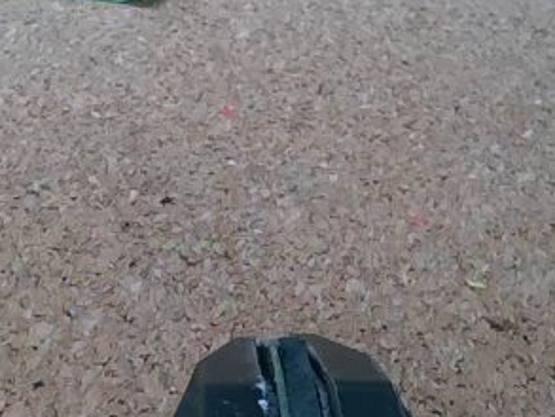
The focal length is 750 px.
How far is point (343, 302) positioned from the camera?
0.120 m

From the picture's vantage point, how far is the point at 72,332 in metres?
0.110

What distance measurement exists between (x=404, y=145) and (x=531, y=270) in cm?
3.7

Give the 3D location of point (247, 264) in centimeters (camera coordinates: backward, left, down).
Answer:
(-12.4, 0.5, 0.9)

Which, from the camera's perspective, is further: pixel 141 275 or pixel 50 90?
pixel 50 90

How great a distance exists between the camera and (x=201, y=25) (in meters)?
0.178

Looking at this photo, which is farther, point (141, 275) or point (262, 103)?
point (262, 103)

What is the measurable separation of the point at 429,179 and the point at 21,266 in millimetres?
76

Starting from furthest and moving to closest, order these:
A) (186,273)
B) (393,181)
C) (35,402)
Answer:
(393,181) → (186,273) → (35,402)

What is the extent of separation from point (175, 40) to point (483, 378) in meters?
0.103

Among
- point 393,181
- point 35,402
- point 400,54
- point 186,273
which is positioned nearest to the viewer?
point 35,402

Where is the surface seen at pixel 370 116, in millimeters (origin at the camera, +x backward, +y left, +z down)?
(-157, -18, -18)

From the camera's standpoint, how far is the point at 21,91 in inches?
6.04

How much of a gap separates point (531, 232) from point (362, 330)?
40 mm

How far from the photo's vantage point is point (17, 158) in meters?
0.138

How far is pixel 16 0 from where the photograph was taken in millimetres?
180

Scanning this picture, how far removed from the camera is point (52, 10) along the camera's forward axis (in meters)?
0.178

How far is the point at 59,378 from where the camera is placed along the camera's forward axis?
104 millimetres

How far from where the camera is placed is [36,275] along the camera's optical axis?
118mm

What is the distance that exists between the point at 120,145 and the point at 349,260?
0.050 m

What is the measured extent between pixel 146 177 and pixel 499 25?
0.098m

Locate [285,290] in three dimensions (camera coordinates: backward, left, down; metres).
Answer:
(-0.121, -0.001, 0.014)

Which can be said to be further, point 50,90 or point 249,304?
point 50,90
